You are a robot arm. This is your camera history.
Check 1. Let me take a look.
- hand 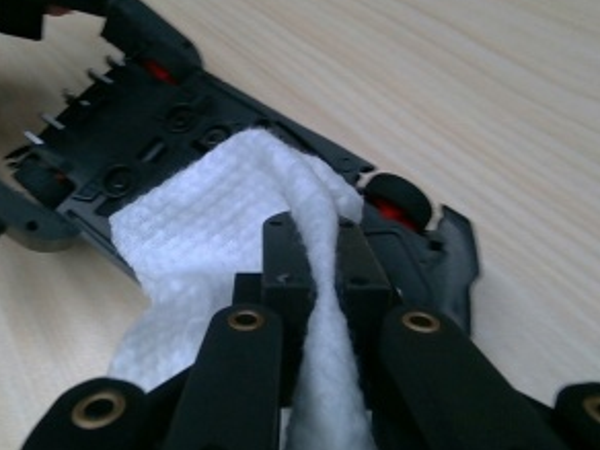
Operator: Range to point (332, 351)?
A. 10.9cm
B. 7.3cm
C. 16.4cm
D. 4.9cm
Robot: B. 7.3cm
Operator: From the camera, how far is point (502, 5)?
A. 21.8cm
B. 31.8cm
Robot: A. 21.8cm
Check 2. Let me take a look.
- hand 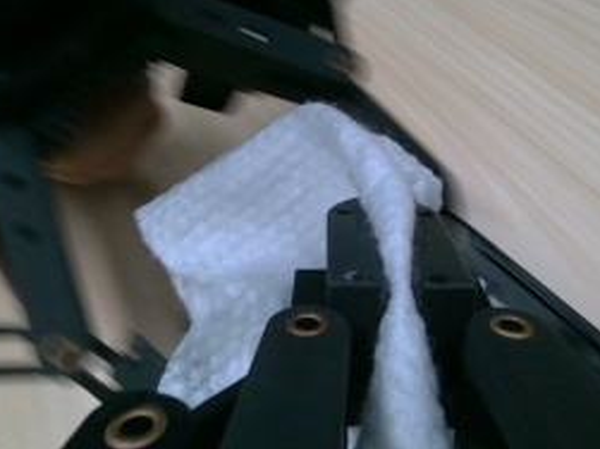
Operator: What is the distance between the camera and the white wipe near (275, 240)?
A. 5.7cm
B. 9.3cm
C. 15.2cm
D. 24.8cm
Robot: B. 9.3cm
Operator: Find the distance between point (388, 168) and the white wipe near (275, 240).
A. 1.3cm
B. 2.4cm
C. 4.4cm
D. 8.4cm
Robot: B. 2.4cm
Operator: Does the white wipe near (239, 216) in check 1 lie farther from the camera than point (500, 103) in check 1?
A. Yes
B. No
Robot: B. No
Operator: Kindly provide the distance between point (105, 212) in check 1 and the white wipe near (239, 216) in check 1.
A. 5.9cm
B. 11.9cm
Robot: A. 5.9cm
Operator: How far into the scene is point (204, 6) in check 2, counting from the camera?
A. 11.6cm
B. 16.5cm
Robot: A. 11.6cm
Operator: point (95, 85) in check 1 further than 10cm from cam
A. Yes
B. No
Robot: A. Yes
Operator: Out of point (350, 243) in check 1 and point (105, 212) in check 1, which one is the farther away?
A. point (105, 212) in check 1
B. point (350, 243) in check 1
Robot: A. point (105, 212) in check 1
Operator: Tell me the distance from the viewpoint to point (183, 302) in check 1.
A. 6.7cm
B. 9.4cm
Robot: B. 9.4cm
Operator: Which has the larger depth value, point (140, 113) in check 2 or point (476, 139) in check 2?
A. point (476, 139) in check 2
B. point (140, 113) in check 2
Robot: A. point (476, 139) in check 2
